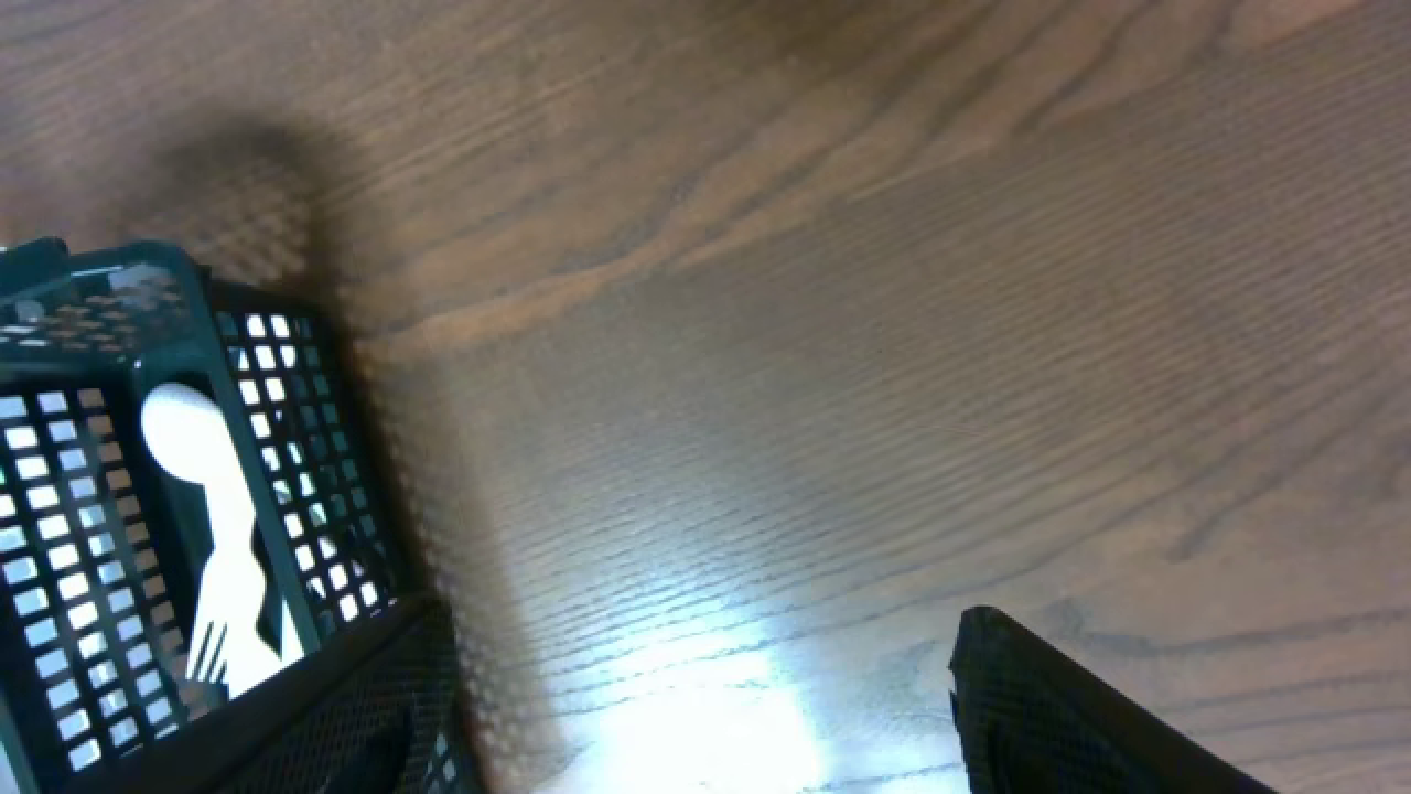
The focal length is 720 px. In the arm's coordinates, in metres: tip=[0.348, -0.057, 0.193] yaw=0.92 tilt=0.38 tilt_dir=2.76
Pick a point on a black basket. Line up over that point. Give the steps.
Black basket: pixel (120, 318)
Going straight down, the gripper lands at: (753, 449)
Offset right in the picture ≈ -0.243 m
Offset up in the picture ≈ 0.051 m
Picture right, in the arm's axes = (cos(yaw), sin(yaw)) = (cos(0.92), sin(0.92)) = (0.606, 0.796)
Picture up, in the arm's axes = (-sin(yaw), cos(yaw)) = (-0.796, 0.606)
Move = offset right * picture right + offset up * picture up = -0.243 * (0.606, 0.796) + 0.051 * (-0.796, 0.606) = (-0.188, -0.163) m
New position = tip + move = (0.348, -0.057) + (-0.188, -0.163) = (0.160, -0.220) m
Distance to move = sqrt((-0.188)^2 + (-0.163)^2) = 0.249 m
Lined up before the move (within 0.02 m)? 0.249 >= 0.02, so no
